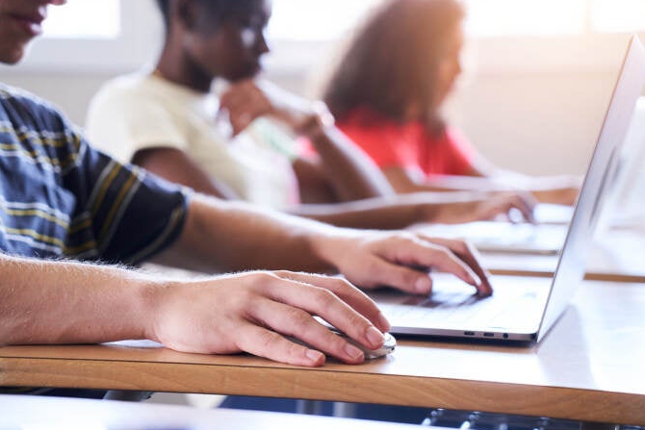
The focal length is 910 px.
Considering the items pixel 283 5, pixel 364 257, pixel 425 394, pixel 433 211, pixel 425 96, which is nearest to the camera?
pixel 425 394

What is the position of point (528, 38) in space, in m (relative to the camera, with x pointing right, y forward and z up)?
(0.67, 2.93, 0.57)

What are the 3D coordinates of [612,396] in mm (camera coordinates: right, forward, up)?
(183, 571, -115)

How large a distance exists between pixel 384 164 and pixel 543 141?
0.67 meters

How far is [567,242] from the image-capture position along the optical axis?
71 cm

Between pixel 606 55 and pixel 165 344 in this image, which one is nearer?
pixel 165 344

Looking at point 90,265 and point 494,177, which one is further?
point 494,177

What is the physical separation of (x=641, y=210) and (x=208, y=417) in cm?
179

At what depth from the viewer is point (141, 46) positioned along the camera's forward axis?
3.23m

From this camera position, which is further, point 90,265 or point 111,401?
point 90,265

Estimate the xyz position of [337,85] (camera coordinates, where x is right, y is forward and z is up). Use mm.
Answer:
(44, 2645, 379)

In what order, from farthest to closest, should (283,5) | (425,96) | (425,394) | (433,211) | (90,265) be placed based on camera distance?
(283,5) > (425,96) > (433,211) > (90,265) > (425,394)

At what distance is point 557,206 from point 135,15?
1.75 metres

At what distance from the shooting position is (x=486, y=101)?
3005mm

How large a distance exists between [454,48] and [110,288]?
2.06 meters

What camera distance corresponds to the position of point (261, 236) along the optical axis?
1174 millimetres

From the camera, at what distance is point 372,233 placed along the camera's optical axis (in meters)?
1.02

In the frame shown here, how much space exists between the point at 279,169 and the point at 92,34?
4.48 ft

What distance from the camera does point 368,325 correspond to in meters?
0.66

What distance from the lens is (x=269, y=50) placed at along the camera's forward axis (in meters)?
2.02

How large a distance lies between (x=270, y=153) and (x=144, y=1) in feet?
3.97

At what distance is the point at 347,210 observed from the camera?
172cm

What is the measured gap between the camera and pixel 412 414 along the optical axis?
1.02 meters
